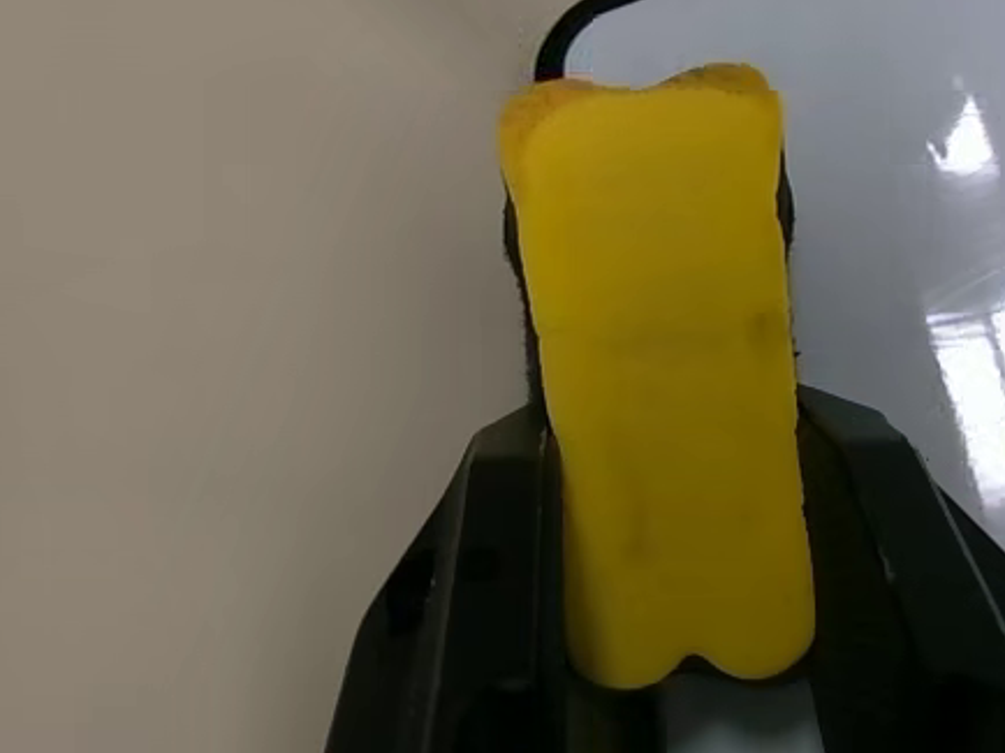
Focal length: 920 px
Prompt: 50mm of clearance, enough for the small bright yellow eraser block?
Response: Yep

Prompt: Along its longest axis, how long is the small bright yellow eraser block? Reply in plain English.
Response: Roughly 54mm.

